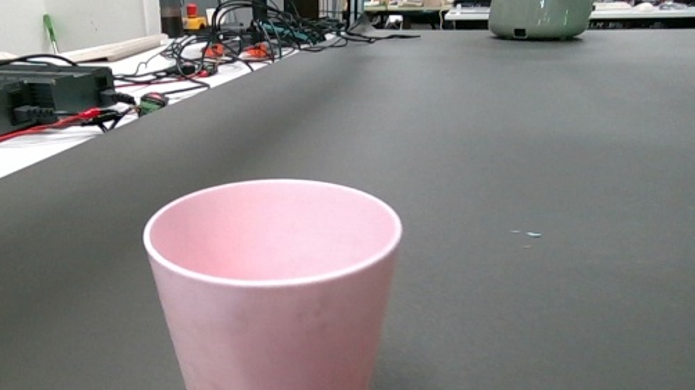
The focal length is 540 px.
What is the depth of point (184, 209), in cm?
17.9
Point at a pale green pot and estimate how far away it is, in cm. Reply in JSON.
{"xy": [543, 2], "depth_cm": 130.1}
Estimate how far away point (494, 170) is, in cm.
45.3
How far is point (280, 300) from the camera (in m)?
0.13
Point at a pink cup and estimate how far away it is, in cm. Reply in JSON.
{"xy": [274, 322], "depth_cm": 13.7}
